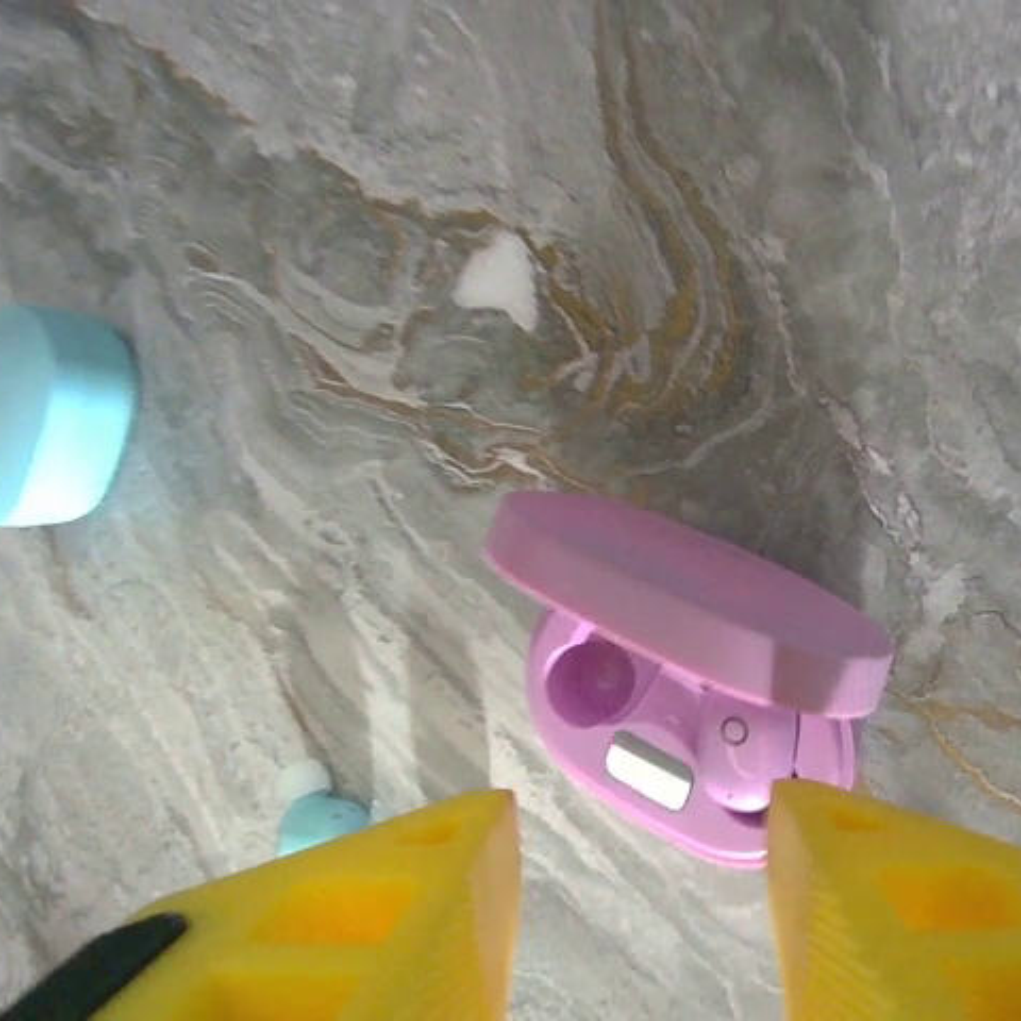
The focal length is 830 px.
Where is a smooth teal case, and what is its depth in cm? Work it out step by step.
Location: (37, 415)
Opposite edges: (20, 525), (63, 311)
Size in the image = sqrt((63 - 20)^2 + (525 - 311)^2) = 218 px
Actual size ≈ 5.7 cm
Distance from the camera = focal length * actual size / size in the image = 830 * 5.7 / 218 = 21.7 cm
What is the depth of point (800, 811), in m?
0.082
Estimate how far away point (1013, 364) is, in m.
0.128
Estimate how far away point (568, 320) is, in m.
0.163
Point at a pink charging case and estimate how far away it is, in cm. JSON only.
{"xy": [675, 766], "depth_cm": 13.4}
